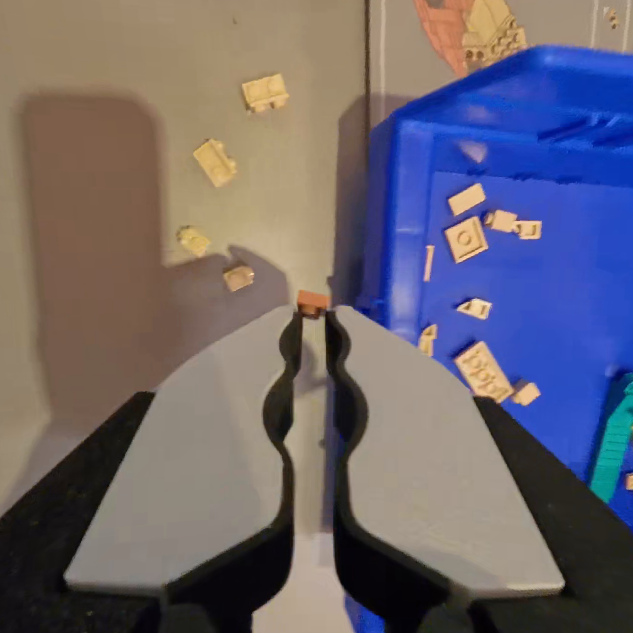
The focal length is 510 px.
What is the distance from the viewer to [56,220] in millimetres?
197

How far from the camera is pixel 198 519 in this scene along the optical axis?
0.229ft

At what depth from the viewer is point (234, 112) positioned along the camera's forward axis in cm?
20.7

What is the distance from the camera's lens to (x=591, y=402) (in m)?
0.263

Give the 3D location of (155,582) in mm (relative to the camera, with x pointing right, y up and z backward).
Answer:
(-20, -33, -61)

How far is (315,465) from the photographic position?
0.235 meters

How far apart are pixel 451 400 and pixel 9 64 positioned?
0.639 ft

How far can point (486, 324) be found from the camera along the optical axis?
0.242 m

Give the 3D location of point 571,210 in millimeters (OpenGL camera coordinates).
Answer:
(121, 50, -244)

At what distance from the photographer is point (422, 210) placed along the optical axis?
176 mm

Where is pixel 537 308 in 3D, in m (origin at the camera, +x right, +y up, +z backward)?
(0.108, 0.003, -0.247)

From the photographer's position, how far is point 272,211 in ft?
0.707

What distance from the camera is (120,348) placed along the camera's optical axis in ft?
0.685

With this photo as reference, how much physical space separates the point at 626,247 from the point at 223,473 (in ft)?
0.822
